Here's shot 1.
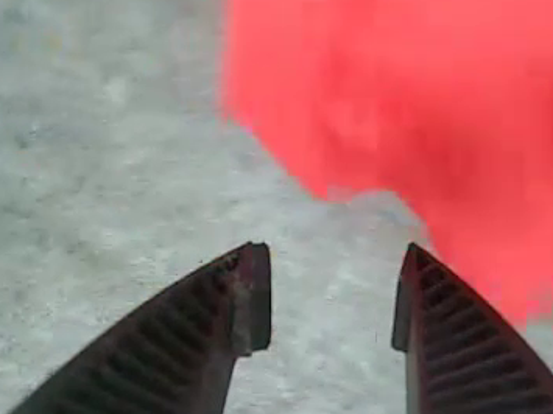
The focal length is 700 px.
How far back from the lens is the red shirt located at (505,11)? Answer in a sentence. I'd say 6.7 inches.
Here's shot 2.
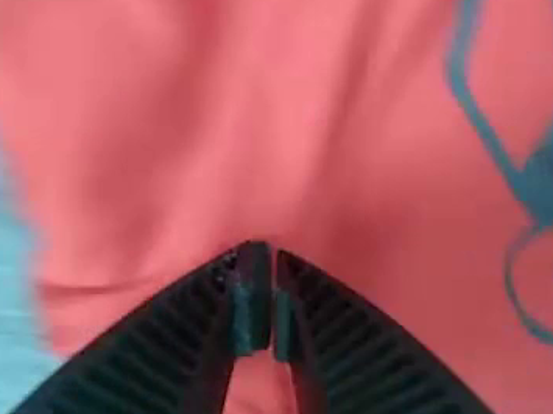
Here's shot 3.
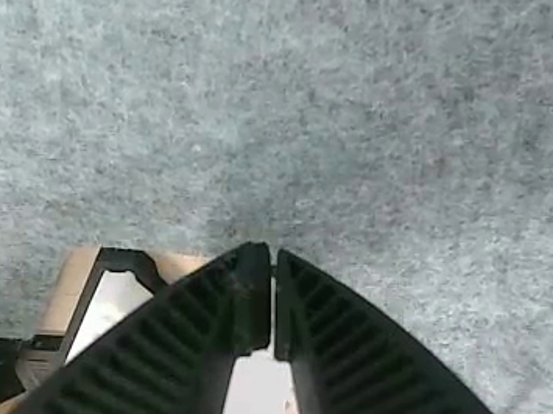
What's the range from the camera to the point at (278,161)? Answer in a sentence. Its depth is about 7.7 inches.
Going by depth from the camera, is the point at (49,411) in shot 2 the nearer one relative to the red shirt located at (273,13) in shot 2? yes
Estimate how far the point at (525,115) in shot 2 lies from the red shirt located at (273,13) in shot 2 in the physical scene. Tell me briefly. Close to 2.1 inches.
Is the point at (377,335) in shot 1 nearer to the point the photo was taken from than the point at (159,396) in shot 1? no
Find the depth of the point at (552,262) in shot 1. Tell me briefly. Somewhere near 8.2 inches.
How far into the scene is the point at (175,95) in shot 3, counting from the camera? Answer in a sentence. I'd estimate 7.3 inches.
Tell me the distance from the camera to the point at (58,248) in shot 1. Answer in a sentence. I'd estimate 8.6 inches.
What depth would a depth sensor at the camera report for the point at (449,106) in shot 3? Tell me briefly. Somewhere near 6.9 inches.
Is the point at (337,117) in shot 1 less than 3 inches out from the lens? no
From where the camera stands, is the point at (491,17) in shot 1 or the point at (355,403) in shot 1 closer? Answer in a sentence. That's the point at (491,17) in shot 1.
